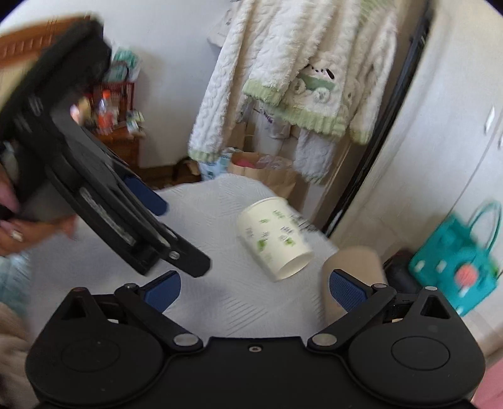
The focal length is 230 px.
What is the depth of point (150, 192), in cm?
21.4
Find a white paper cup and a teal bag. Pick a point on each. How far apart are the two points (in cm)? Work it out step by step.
White paper cup: pixel (268, 227), depth ≈ 25.1 cm
Teal bag: pixel (451, 247), depth ≈ 48.6 cm
Difference across the image ≈ 55.6 cm
Depth difference = 48.6 - 25.1 = 23.5 cm
Straight-line distance = √(difference across the image² + depth difference²) = √(55.6² + 23.5²) = 60.4 cm
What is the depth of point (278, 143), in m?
1.264
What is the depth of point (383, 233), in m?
0.829
